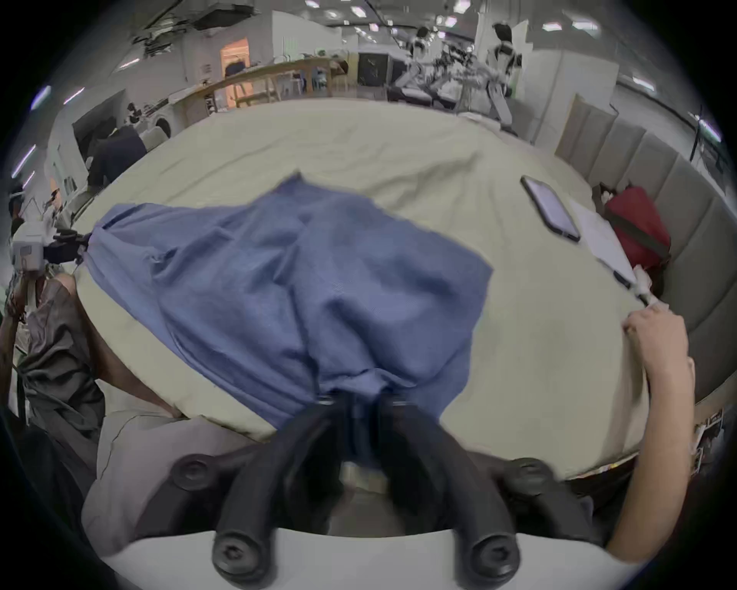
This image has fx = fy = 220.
The depth of the surface at (454, 224) is eight inches.
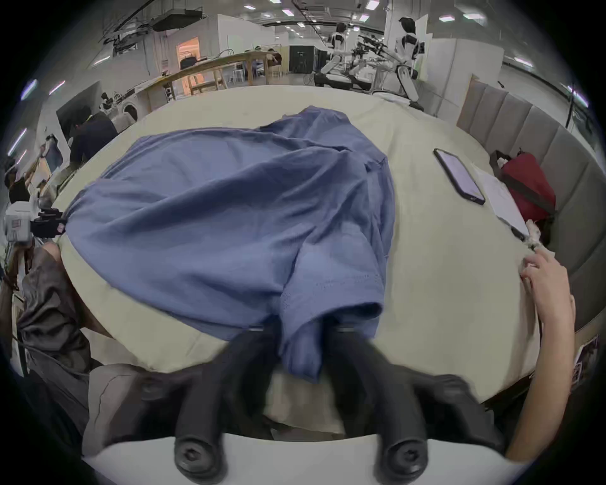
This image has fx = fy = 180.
The depth of the surface at (379, 191) is six inches.
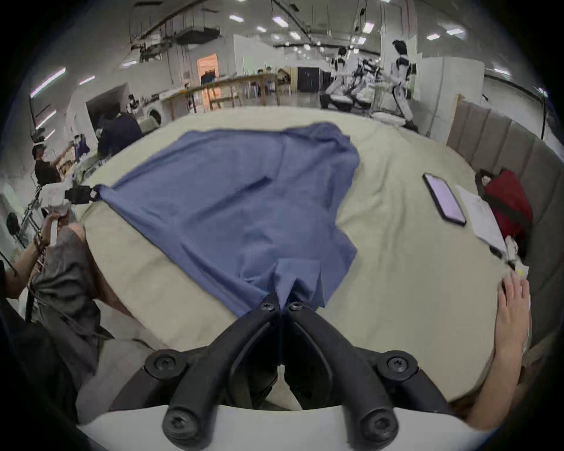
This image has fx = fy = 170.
The depth of the surface at (157, 124) is fifty-eight inches.
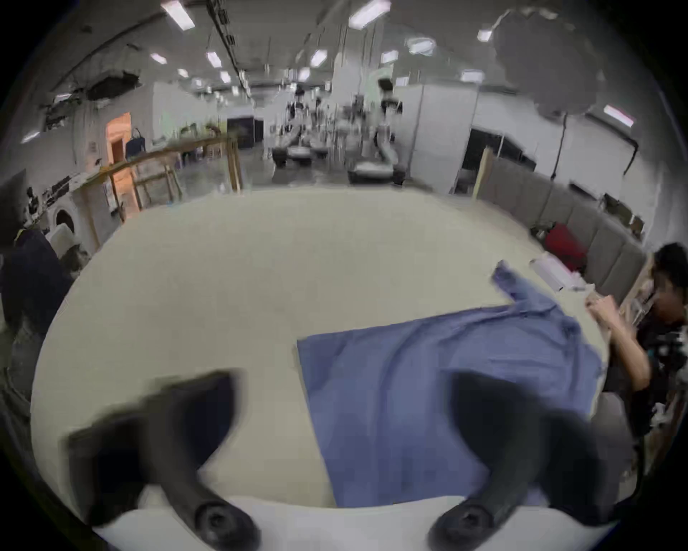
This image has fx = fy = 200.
The depth of the surface at (418, 351) is ten inches.
